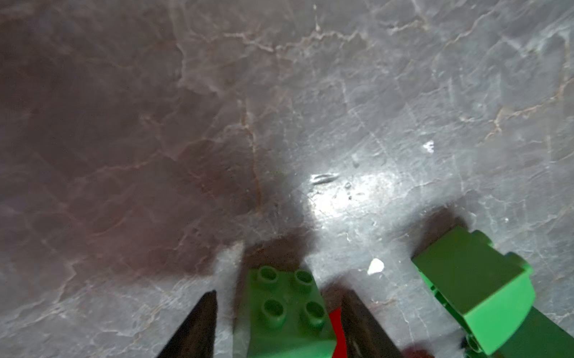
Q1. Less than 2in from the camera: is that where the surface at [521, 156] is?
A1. No

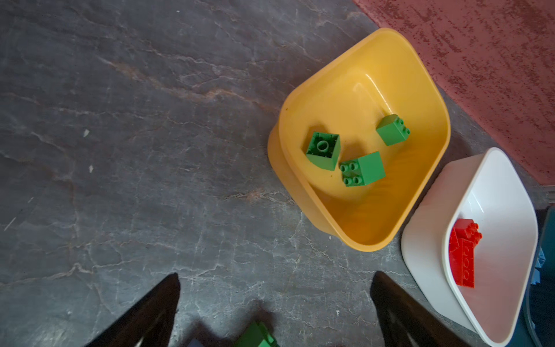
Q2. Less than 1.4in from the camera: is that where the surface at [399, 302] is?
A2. No

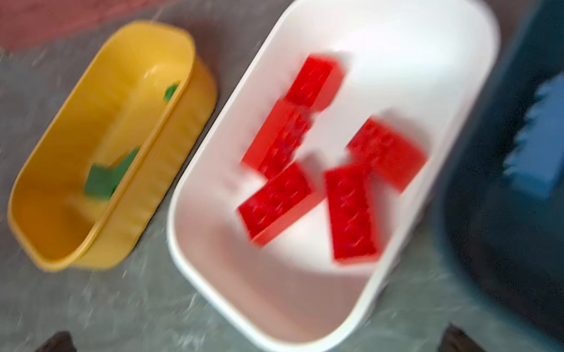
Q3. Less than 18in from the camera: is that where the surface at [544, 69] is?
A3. Yes

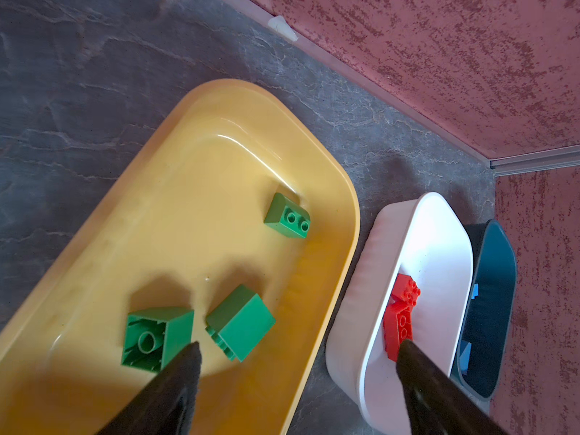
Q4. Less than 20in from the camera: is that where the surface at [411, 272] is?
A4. Yes

